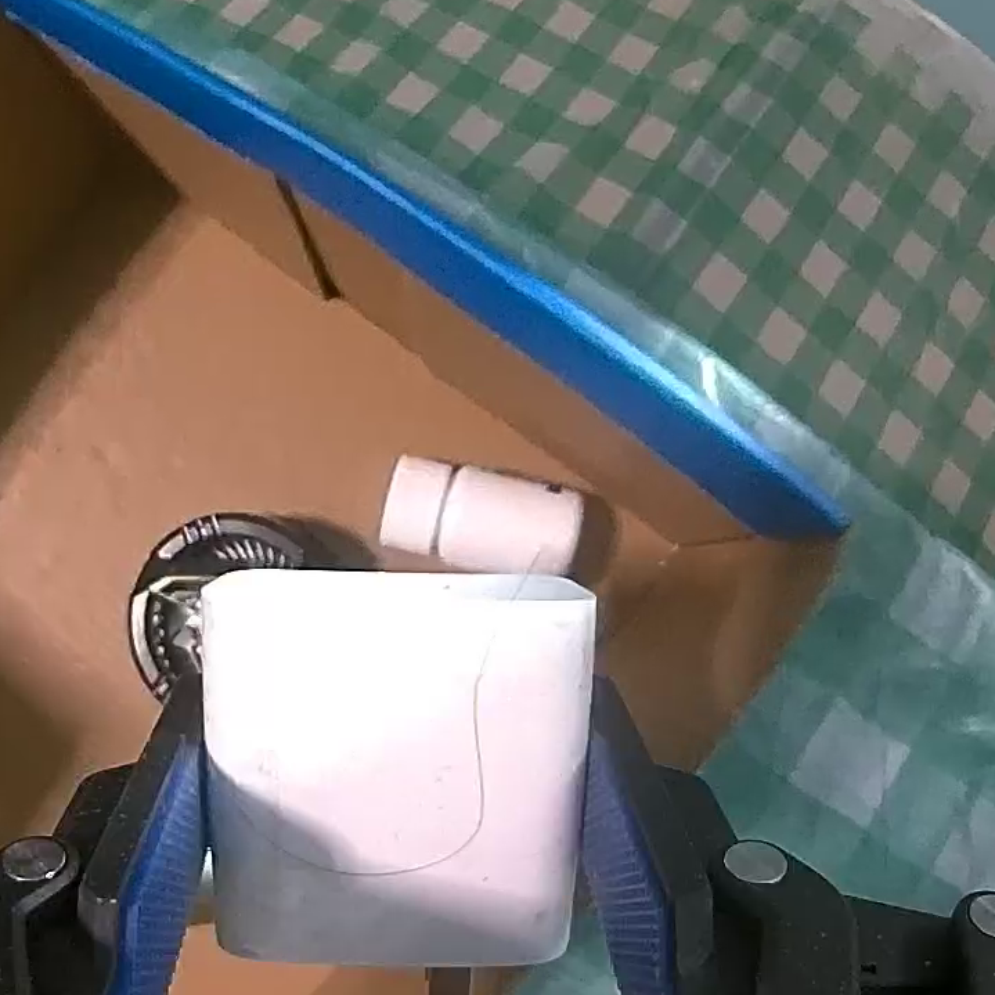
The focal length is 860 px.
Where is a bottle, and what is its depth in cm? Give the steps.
Location: (482, 511)
Opposite edges: (386, 498), (578, 544)
Span in the image = sqrt((578 - 386)**2 + (544 - 498)**2) = 197 px
True span ~ 4.9 cm
Distance from the camera = focal length * true span / span in the image = 860 * 4.9 / 197 = 21.4 cm
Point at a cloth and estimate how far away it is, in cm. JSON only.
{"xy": [638, 75], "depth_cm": 59.2}
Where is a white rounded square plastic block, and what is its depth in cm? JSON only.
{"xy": [396, 767], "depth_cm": 10.1}
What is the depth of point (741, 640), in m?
0.140
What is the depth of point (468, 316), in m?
0.162
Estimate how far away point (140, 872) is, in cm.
7.7
